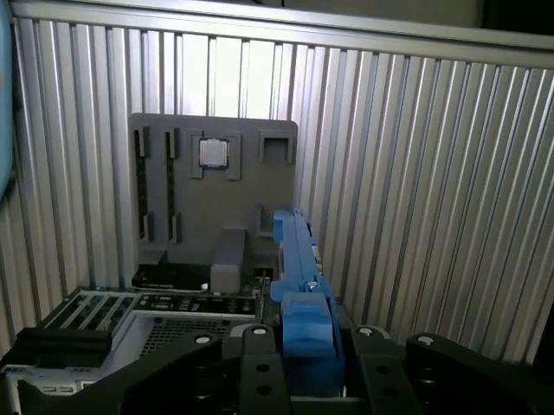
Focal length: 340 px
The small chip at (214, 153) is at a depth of 0.419 m.
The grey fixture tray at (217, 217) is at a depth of 0.453 m.
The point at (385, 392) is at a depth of 0.083 m.
